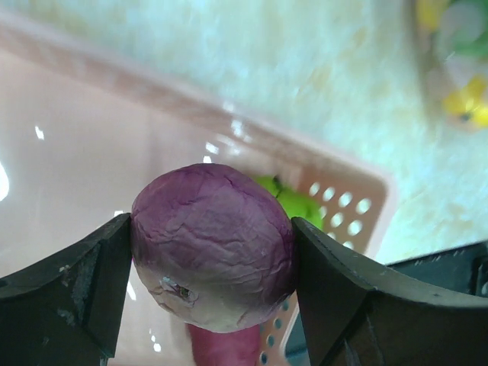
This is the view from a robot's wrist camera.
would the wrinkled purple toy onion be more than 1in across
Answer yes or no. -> Yes.
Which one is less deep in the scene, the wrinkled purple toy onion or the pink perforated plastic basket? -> Comparing how far the wrinkled purple toy onion and the pink perforated plastic basket are from the camera, the nearer is the wrinkled purple toy onion.
